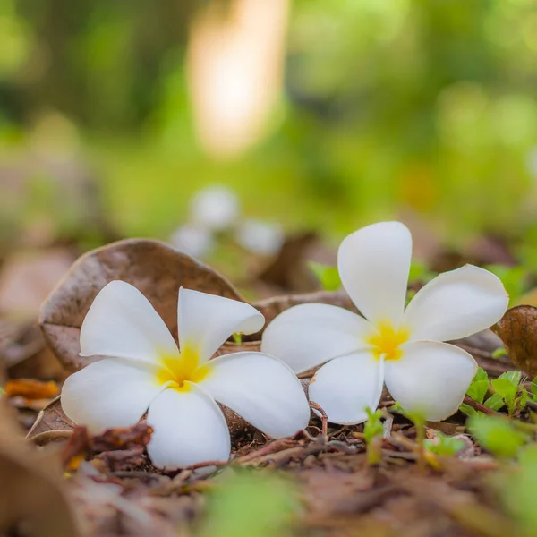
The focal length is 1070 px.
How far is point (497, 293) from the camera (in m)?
0.302
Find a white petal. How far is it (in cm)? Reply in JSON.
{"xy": [314, 335], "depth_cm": 31.6}
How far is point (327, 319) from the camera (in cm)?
31.8
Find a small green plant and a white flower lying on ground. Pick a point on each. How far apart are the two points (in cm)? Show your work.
Small green plant: at (500, 394), depth ≈ 31.1 cm
White flower lying on ground: at (388, 331), depth ≈ 31.9 cm
Offset in the image plane ≈ 3.6 cm
Depth offset = 31.9 - 31.1 = 0.8 cm
Total distance = sqrt(offset in the image plane^2 + depth offset^2) = sqrt(3.6^2 + 0.8^2) = 3.7 cm
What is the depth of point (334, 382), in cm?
30.4
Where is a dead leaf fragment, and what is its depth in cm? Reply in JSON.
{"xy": [131, 269], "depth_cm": 36.2}
